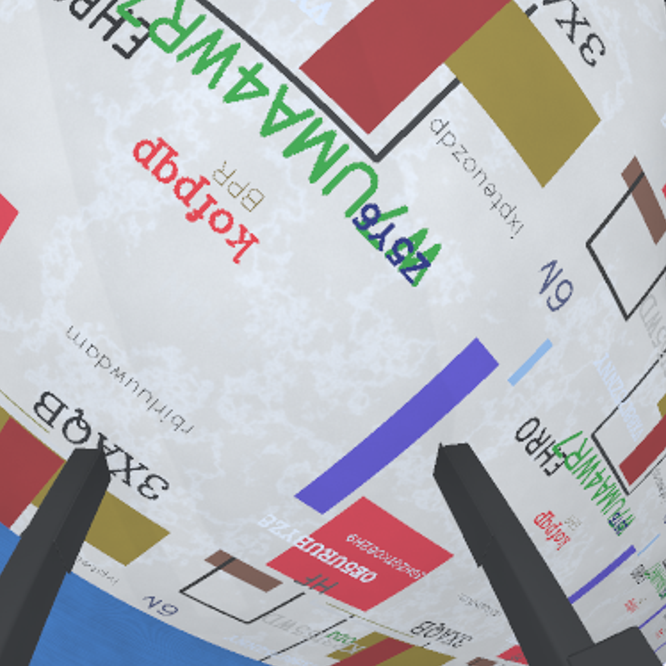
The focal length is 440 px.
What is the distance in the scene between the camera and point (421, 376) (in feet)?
0.457

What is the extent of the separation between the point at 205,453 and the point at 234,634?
125 millimetres

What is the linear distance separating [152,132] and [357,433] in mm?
112

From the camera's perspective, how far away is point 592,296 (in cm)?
13.9

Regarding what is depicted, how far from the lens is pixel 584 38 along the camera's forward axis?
0.105m

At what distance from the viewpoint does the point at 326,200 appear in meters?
0.115

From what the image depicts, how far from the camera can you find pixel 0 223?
3.98 inches

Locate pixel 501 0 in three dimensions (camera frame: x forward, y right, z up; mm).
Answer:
(99, 55, 98)

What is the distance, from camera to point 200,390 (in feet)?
0.427

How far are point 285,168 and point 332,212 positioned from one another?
0.018m

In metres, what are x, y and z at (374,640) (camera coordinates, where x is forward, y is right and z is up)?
(0.202, 0.028, -0.171)

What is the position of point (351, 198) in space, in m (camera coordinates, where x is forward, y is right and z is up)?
(0.115, 0.006, 0.037)

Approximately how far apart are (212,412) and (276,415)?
0.020m

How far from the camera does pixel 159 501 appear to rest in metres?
0.145

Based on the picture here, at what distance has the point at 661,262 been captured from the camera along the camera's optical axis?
0.460ft

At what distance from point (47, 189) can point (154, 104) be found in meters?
0.040

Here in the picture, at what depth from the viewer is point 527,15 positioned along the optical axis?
101 millimetres
